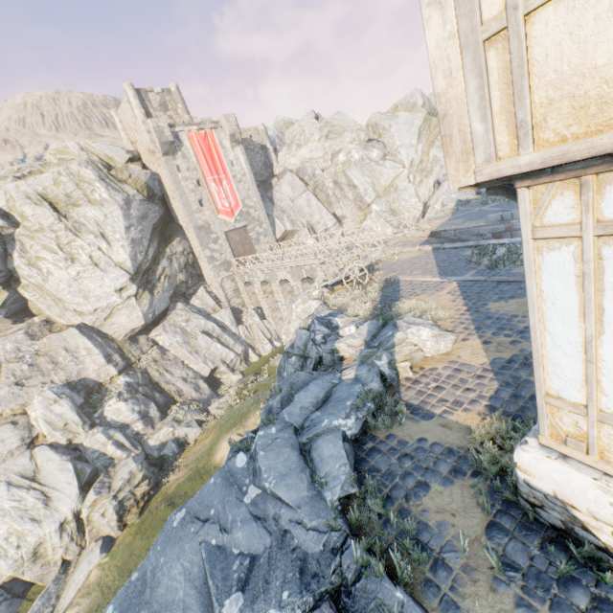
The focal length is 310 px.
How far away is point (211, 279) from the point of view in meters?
31.5

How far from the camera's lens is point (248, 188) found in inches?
1319

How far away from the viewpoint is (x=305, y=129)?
4062 cm

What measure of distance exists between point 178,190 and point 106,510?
24.8 metres

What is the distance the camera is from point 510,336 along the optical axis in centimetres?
720

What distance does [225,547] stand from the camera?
169 inches

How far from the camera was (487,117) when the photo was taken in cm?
243

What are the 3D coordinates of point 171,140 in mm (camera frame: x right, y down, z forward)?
(-12054, -14885, 27453)

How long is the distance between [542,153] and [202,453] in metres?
21.8

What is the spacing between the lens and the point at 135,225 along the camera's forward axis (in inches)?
1028

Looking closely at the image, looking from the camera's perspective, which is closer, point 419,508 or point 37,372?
point 419,508

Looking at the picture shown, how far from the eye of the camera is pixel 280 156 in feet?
129

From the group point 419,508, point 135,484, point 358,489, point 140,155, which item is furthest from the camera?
point 140,155

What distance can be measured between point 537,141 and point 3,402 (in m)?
28.5

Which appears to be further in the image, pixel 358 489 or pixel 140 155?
pixel 140 155

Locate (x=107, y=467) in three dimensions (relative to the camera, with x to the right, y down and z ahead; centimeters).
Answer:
(-1245, 1011, 1920)

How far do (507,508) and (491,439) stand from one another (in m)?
1.14

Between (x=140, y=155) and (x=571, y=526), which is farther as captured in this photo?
(x=140, y=155)

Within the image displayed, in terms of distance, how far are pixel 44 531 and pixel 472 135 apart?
77.5 ft

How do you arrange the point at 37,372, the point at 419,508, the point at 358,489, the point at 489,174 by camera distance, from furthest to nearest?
the point at 37,372 → the point at 358,489 → the point at 419,508 → the point at 489,174

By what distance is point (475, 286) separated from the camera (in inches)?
406

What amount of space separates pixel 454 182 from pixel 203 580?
555cm

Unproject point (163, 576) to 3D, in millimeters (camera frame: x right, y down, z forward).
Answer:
(-1996, 3759, 4273)
